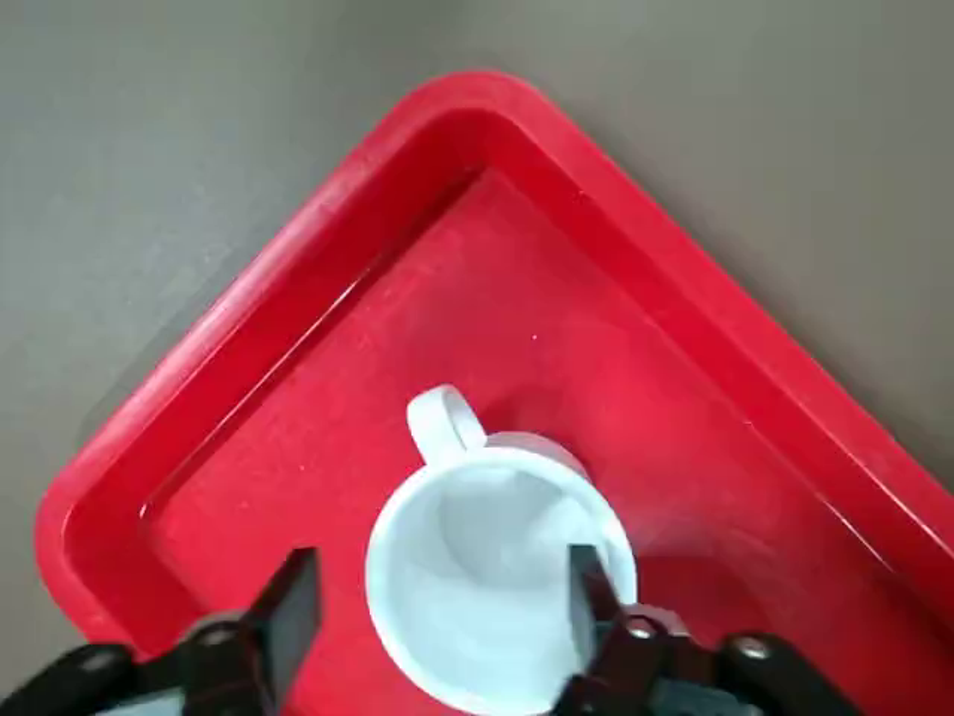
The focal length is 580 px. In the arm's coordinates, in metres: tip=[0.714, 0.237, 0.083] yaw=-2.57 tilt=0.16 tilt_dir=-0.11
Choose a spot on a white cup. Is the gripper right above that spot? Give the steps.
White cup: pixel (500, 573)
Where the gripper would land: (472, 511)
Error right in the picture ≈ 0.011 m
Error up in the picture ≈ -0.020 m
Picture right, in the arm's axes = (cos(yaw), sin(yaw)) = (cos(-2.57), sin(-2.57)) = (-0.841, -0.541)
Picture up, in the arm's axes = (-sin(yaw), cos(yaw)) = (0.541, -0.841)
Move = error right × picture right + error up × picture up = 0.011 × (-0.841, -0.541) + (-0.020) × (0.541, -0.841) = (-0.020, 0.011) m
New position = tip + move = (0.714, 0.237) + (-0.020, 0.011) = (0.694, 0.248) m
Length of the move = √((-0.020)² + 0.011²) = 0.023 m
Lined up (within 0.02 m)? 0.023 ≥ 0.02, so no
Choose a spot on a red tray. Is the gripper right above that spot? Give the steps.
Red tray: pixel (270, 388)
Where the gripper would land: (472, 511)
Error right in the picture ≈ -0.087 m
Error up in the picture ≈ 0.042 m
Picture right, in the arm's axes = (cos(yaw), sin(yaw)) = (cos(-2.57), sin(-2.57)) = (-0.841, -0.541)
Picture up, in the arm's axes = (-sin(yaw), cos(yaw)) = (0.541, -0.841)
Move = error right × picture right + error up × picture up = -0.087 × (-0.841, -0.541) + 0.042 × (0.541, -0.841) = (0.096, 0.012) m
New position = tip + move = (0.714, 0.237) + (0.096, 0.012) = (0.810, 0.249) m
Length of the move = √(0.096² + 0.012²) = 0.097 m
Lined up (within 0.02 m)? 0.097 ≥ 0.02, so no
